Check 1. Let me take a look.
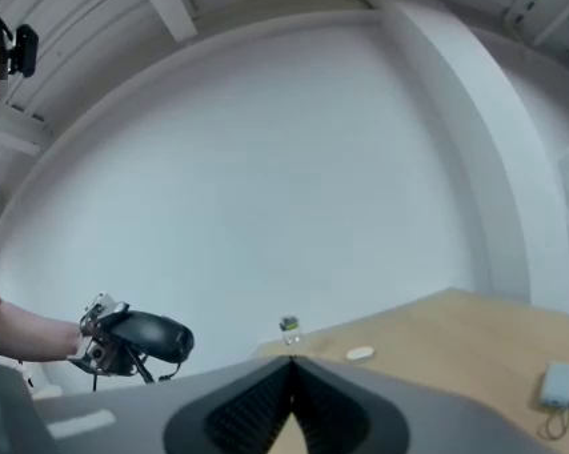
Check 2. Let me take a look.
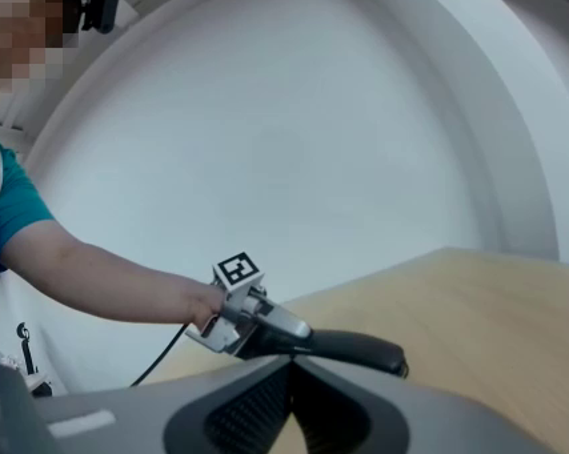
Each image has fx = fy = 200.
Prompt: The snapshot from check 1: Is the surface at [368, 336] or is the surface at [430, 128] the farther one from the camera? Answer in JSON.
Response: {"value": "surface at [430, 128]"}

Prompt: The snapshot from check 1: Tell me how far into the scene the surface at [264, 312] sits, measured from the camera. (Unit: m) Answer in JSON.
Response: {"value_m": 0.838}

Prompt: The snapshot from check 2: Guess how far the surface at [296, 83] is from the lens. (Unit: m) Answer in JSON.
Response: {"value_m": 0.747}

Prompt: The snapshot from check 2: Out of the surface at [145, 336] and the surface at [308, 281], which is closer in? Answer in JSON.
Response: {"value": "surface at [308, 281]"}

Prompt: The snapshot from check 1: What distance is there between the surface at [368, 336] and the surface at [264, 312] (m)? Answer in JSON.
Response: {"value_m": 0.456}

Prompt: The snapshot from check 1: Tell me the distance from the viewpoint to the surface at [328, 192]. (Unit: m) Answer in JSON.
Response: {"value_m": 0.903}

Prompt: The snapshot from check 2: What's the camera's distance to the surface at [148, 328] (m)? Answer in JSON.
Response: {"value_m": 0.792}

